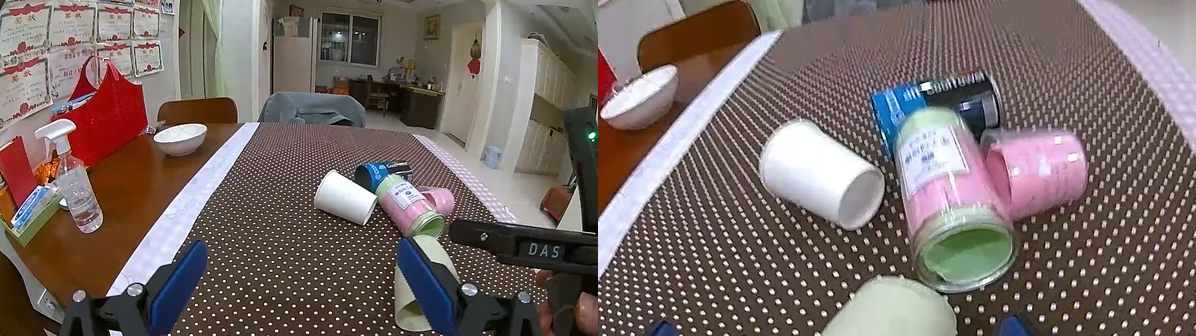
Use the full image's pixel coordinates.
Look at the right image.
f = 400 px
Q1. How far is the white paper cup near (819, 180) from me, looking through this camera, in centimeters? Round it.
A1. 30 cm

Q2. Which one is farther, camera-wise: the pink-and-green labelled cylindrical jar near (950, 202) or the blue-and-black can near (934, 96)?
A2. The blue-and-black can

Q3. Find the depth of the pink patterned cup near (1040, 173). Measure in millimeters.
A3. 245 mm

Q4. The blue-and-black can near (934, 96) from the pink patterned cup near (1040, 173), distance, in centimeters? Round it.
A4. 12 cm

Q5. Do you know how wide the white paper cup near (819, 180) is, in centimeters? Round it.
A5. 6 cm

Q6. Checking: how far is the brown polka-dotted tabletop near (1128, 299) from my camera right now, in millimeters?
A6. 205 mm

